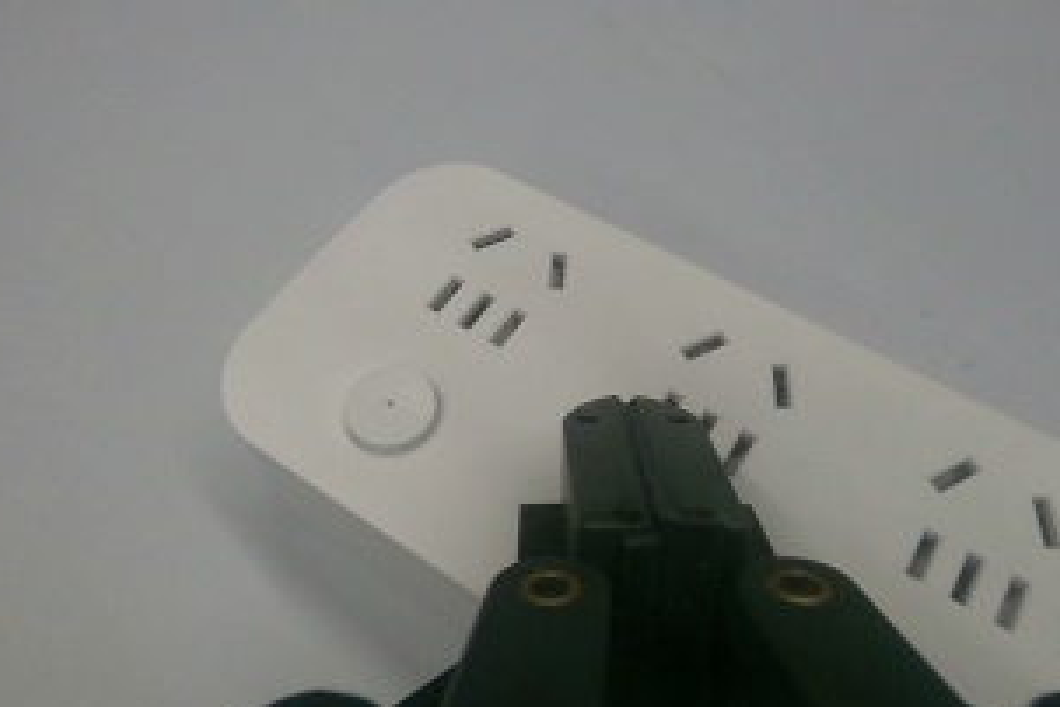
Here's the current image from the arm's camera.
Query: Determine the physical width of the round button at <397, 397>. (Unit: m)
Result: 0.015 meters.
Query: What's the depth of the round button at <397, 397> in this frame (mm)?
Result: 117 millimeters.
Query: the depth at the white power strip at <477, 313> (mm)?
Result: 127 millimeters.
